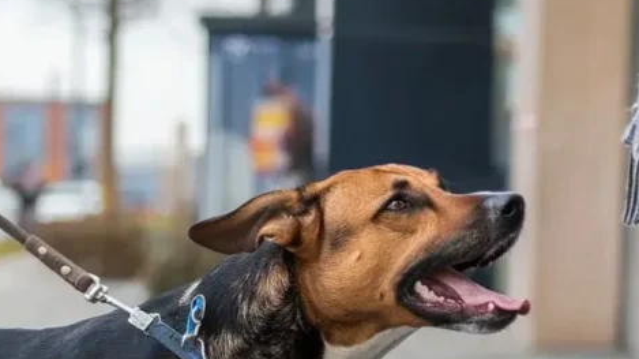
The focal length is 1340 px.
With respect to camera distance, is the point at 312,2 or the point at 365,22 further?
the point at 312,2

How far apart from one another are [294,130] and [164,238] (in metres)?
3.20

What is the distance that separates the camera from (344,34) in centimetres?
1364

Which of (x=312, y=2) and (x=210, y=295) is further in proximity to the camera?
(x=312, y=2)

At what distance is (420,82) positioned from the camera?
13.7 metres

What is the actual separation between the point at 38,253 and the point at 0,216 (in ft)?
0.54

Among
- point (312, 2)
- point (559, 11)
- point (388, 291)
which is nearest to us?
point (388, 291)

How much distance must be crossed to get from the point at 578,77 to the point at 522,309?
28.0ft

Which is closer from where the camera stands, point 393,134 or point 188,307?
point 188,307

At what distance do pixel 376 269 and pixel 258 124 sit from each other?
1221 centimetres

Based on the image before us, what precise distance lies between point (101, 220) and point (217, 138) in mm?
6353

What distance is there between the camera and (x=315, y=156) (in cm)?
1499

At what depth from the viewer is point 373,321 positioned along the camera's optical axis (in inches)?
111

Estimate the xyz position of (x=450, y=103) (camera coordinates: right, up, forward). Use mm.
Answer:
(1332, 774, 13723)

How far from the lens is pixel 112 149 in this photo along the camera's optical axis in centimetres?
2549

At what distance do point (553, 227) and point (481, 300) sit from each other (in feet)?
27.3

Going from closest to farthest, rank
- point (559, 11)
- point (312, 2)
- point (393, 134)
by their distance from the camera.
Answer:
1. point (559, 11)
2. point (393, 134)
3. point (312, 2)

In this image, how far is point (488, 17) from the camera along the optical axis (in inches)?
547

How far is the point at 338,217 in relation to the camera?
115 inches

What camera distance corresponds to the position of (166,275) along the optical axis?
48.1 feet

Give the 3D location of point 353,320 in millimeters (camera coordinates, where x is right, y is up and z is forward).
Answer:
(72, -297, 2830)

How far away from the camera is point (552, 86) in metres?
11.0

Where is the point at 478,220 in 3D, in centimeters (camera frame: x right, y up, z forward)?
(34, -9, 286)
